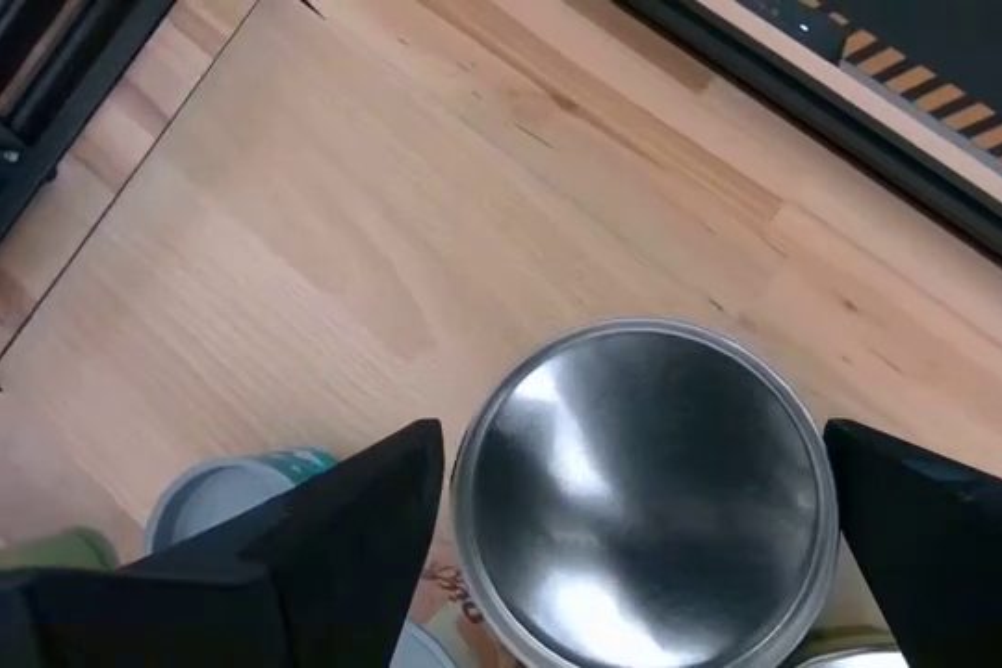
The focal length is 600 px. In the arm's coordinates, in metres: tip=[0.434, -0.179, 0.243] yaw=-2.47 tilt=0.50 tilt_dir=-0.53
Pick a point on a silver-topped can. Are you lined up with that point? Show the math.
Silver-topped can: pixel (637, 492)
Where the gripper would land: (644, 441)
Offset right in the picture: about 0.000 m
Offset up in the picture: about -0.009 m
Picture right, in the arm's axes = (cos(yaw), sin(yaw)) = (cos(-2.47), sin(-2.47)) = (-0.783, -0.622)
Picture up, in the arm's axes = (-sin(yaw), cos(yaw)) = (0.622, -0.783)
Move = offset right * picture right + offset up * picture up = 0.000 * (-0.783, -0.622) + (-0.009) * (0.622, -0.783) = (-0.006, 0.007) m
New position = tip + move = (0.434, -0.179) + (-0.006, 0.007) = (0.428, -0.172) m
Distance to move = sqrt((-0.006)^2 + 0.007^2) = 0.009 m
Lined up (within 0.02 m)? 0.009 < 0.02, so yes
